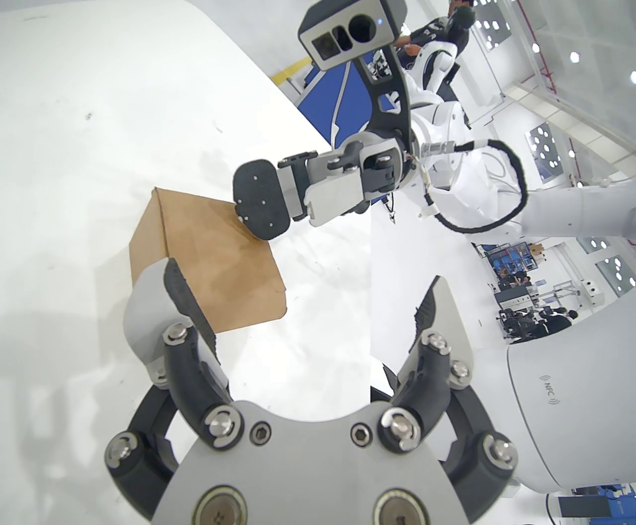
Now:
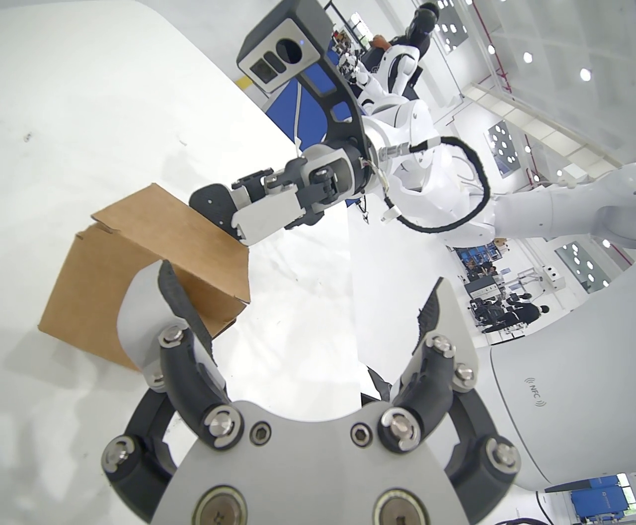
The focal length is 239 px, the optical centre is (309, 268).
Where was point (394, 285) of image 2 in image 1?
[418, 288]
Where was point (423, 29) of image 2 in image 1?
[461, 25]
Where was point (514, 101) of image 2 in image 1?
[559, 102]
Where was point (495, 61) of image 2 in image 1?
[539, 60]
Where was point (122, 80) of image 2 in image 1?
[170, 73]
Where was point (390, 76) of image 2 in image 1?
[426, 73]
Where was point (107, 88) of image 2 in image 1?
[156, 79]
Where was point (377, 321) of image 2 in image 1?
[397, 322]
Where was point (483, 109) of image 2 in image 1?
[525, 110]
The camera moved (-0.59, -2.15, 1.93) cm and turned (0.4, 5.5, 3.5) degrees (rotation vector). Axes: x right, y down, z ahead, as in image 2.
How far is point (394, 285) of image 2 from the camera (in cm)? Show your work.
Same point in image 1: (418, 288)
Lens distortion: small
With the camera's turn undone = (418, 288) rotated by (-0.4, -5.5, -3.5) degrees = (392, 283)
Disparity in x = 392 − 394 = -2 px, too small to triangulate
Depth ≈ 287.6 cm
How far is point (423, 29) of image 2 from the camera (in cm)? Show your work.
Same point in image 1: (461, 25)
Lens distortion: too large to triangulate
Depth ≈ 166.3 cm
